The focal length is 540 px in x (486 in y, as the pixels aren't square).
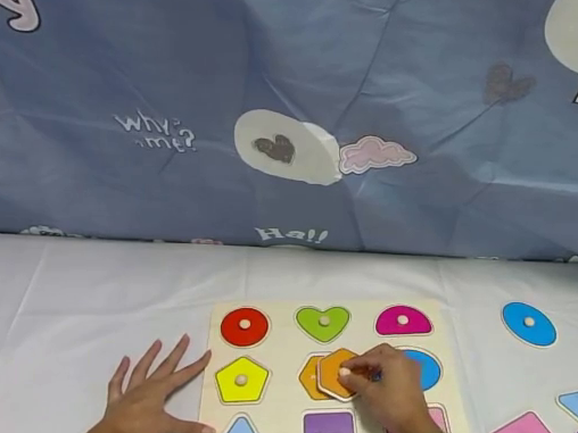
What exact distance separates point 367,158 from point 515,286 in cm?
34.5

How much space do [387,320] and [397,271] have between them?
9.8 cm

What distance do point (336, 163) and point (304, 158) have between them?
0.04 meters

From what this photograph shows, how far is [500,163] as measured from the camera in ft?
1.87

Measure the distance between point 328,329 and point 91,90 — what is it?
16.09 inches

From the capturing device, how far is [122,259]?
77.3 centimetres

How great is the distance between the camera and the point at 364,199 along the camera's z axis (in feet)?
2.14

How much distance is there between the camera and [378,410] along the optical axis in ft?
1.90

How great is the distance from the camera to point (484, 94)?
51.5cm

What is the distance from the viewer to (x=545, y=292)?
75.6cm

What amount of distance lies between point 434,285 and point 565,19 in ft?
1.45

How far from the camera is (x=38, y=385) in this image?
2.115 feet

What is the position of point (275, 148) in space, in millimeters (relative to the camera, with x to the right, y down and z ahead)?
(-14, -82, 594)

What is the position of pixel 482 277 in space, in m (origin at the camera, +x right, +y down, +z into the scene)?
(0.284, 0.101, 0.781)

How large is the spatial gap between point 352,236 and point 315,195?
0.11m

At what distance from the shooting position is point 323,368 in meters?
0.66

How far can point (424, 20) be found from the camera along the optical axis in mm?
460

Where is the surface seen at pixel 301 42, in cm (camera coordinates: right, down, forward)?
(1.1, -16.5, 45.4)
